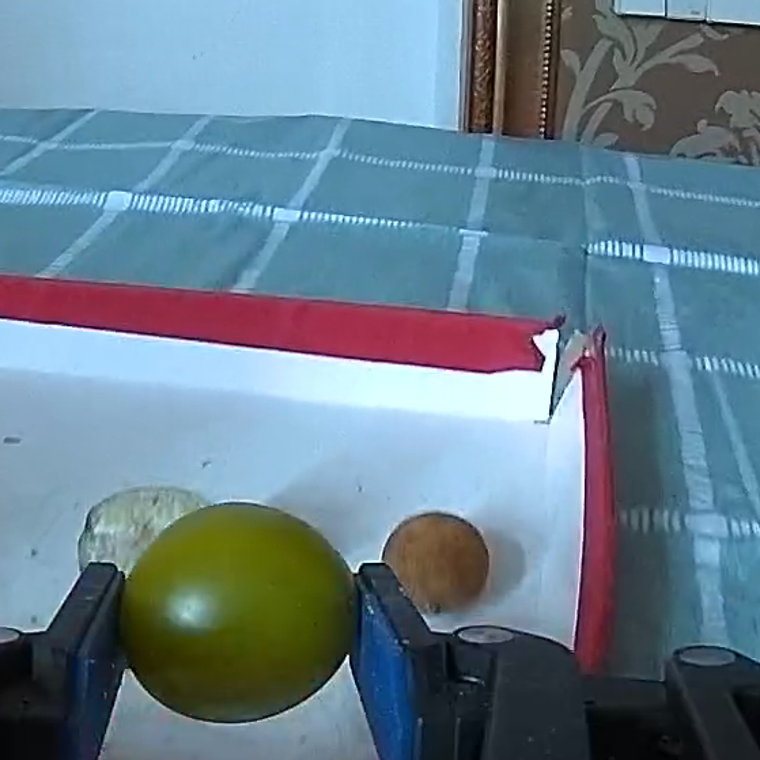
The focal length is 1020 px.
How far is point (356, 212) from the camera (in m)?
0.501
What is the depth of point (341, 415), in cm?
32.8
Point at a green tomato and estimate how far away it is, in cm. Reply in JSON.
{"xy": [234, 620], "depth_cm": 12.2}
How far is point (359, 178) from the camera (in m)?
0.545
